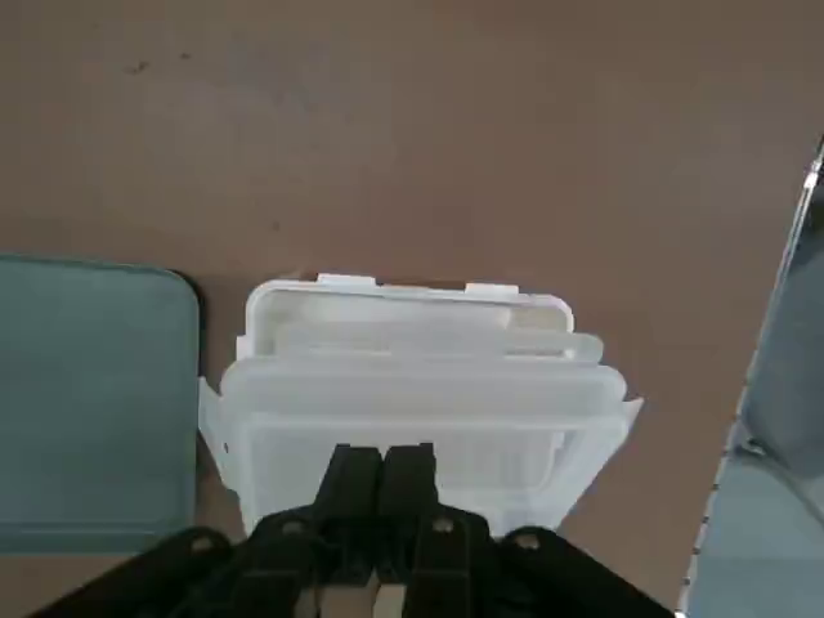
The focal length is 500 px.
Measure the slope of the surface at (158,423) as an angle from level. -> 1°
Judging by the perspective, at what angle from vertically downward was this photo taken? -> 15°
